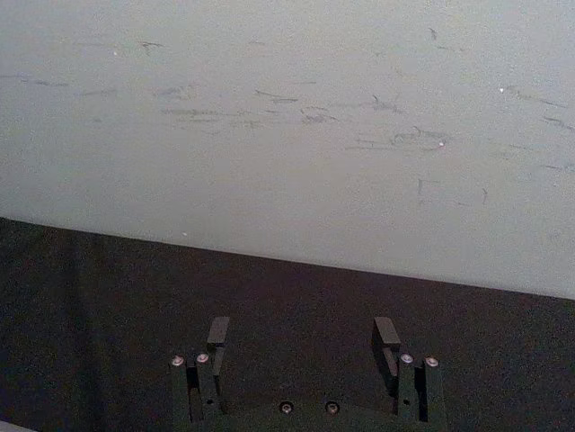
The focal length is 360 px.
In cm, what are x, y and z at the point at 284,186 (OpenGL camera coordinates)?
(-0.1, 3.1, -37.3)

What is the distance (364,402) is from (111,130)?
13.88 inches

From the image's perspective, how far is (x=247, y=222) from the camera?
1.322 feet

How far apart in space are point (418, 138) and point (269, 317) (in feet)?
0.71

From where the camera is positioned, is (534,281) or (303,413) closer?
(303,413)

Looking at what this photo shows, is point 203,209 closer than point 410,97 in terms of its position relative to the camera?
No

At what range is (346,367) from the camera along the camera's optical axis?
0.29m

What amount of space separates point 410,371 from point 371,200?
0.816 feet

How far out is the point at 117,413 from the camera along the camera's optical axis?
249 mm

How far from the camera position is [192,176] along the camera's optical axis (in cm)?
38.5

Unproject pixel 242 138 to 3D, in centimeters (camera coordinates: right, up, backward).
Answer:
(-4.3, 7.8, -35.5)

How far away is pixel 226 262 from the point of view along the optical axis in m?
0.40

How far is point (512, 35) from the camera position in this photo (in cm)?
27.4

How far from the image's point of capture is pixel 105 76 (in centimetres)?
34.5

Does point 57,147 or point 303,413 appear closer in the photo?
point 303,413

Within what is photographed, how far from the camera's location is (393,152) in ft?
1.10

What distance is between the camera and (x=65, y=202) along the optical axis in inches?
16.95

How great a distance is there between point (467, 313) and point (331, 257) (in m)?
0.15

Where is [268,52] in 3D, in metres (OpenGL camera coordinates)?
(-0.015, 0.144, -0.311)

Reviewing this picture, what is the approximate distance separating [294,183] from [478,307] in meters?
0.23

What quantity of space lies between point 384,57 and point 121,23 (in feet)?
0.78

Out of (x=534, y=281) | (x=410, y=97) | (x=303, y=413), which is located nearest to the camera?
(x=303, y=413)

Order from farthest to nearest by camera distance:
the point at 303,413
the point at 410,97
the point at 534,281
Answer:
the point at 534,281 → the point at 410,97 → the point at 303,413
